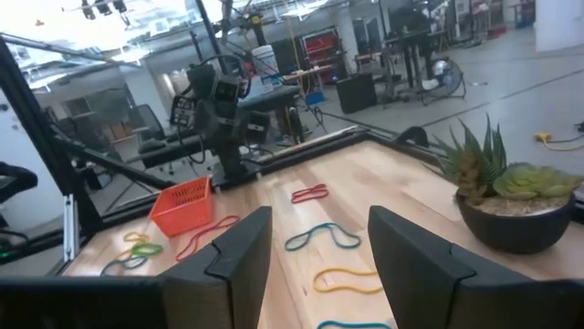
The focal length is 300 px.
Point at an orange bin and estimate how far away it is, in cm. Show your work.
Pixel: (181, 211)
Edge pixels: (151, 218), (211, 198)
Size in pixels = √((211 − 151)² + (218 − 198)²) = 63 px
Real size ≈ 11.2 cm
Depth = focal length × real size / size in pixels = 300 × 11.2 / 63 = 53.3 cm
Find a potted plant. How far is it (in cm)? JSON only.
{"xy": [516, 200], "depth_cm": 29.0}
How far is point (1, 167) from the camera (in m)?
0.556
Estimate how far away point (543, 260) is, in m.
0.294
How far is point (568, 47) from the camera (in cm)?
384.5
